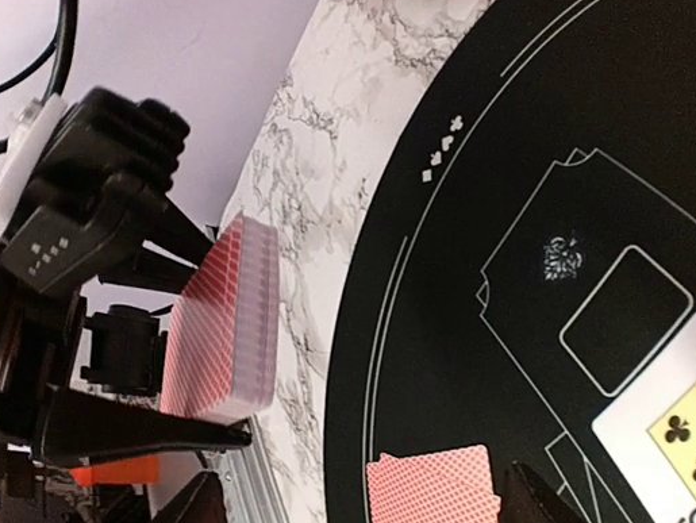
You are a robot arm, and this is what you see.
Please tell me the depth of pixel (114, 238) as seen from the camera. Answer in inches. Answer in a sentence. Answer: From the lens, pixel (114, 238) is about 3.1 inches away.
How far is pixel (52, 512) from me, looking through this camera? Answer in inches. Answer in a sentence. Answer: The depth at pixel (52, 512) is 94.3 inches.
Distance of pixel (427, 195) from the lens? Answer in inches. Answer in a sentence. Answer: The camera sees pixel (427, 195) at a depth of 9.6 inches.
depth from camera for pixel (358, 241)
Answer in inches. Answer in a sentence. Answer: Pixel (358, 241) is at a depth of 11.5 inches.
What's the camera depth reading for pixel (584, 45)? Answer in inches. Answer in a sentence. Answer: The picture puts pixel (584, 45) at a depth of 6.6 inches.
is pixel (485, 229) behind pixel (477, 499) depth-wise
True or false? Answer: true
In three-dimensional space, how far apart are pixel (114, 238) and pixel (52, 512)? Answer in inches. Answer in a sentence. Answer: In the real scene, pixel (114, 238) and pixel (52, 512) are separated by 136.9 inches, point to point.
